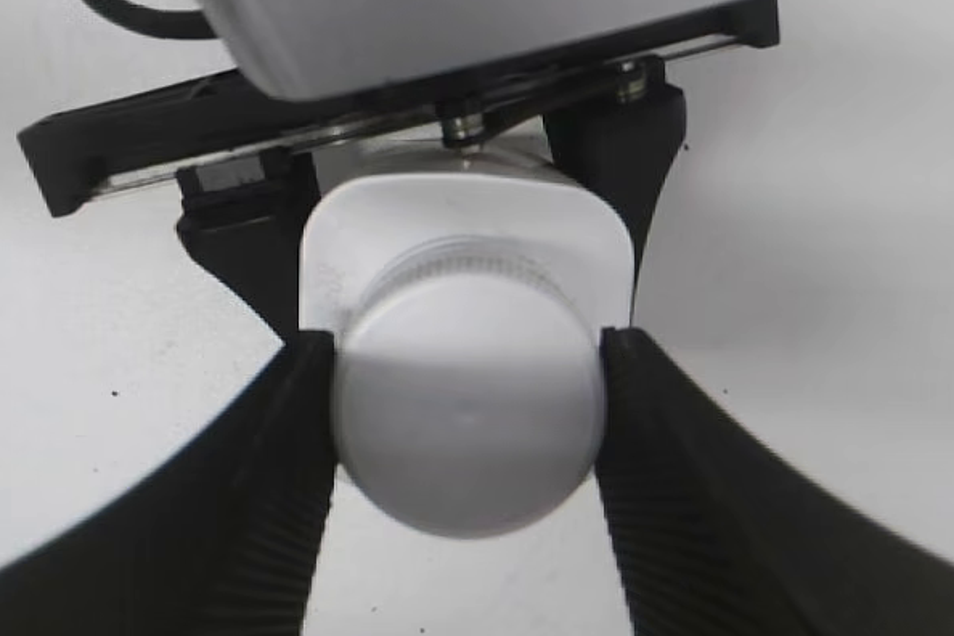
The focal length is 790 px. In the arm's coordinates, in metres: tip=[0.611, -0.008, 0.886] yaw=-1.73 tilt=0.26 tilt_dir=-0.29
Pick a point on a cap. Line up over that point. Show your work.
Cap: pixel (464, 415)
Spot straight below the gripper: (469, 390)
Offset right in the picture ~ -0.001 m
Offset up in the picture ~ 0.003 m
Picture right, in the arm's axes = (cos(yaw), sin(yaw)) = (cos(-1.73), sin(-1.73)) = (-0.159, -0.987)
Picture up, in the arm's axes = (-sin(yaw), cos(yaw)) = (0.987, -0.159)
Move = offset right * picture right + offset up * picture up = -0.001 * (-0.159, -0.987) + 0.003 * (0.987, -0.159) = (0.003, 0.001) m
New position = tip + move = (0.611, -0.008) + (0.003, 0.001) = (0.614, -0.007) m
Length of the move = sqrt(0.003**2 + 0.001**2) = 0.003 m
Lined up to begin with (within 0.02 m)? 0.003 < 0.02, so yes
